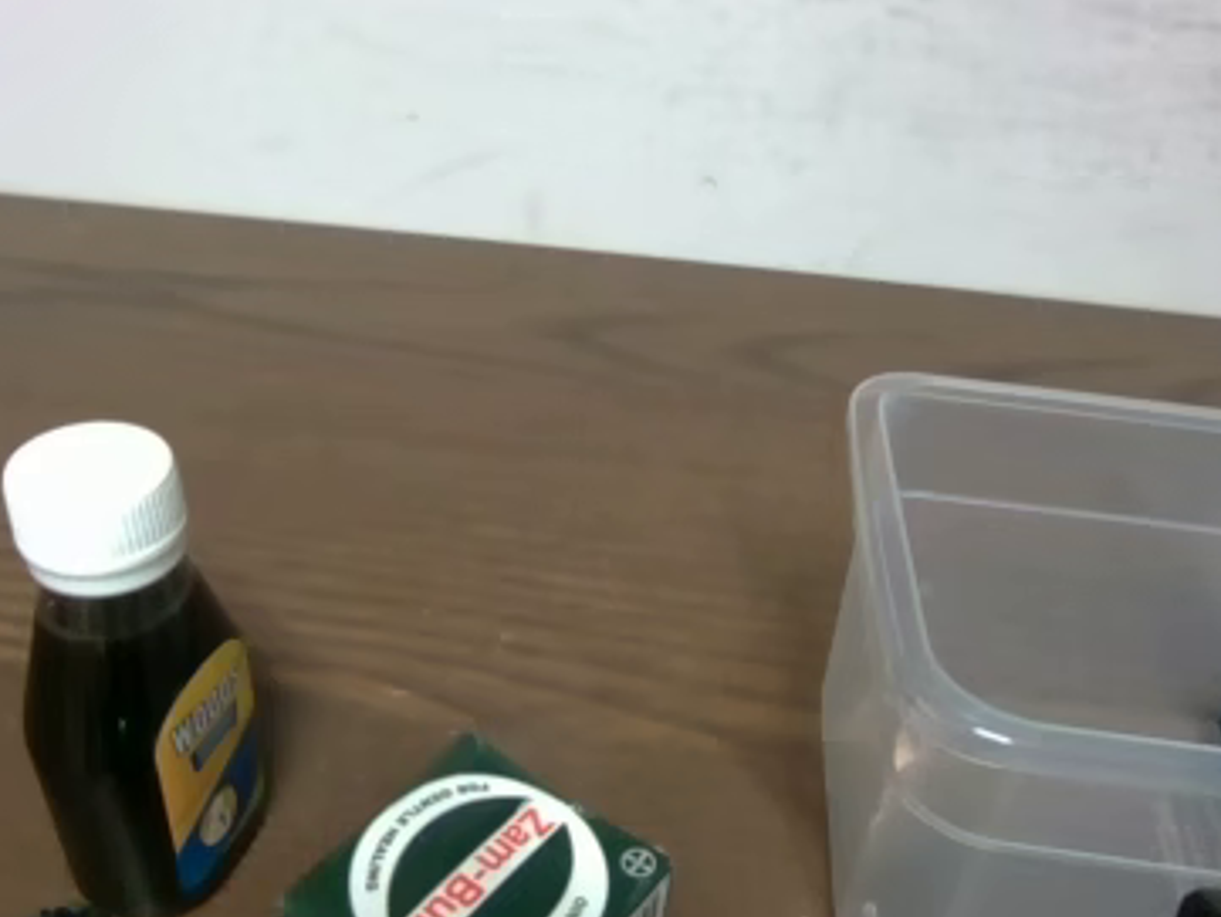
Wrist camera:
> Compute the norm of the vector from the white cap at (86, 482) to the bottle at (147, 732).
5.2 cm.
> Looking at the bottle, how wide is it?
4.4 cm.
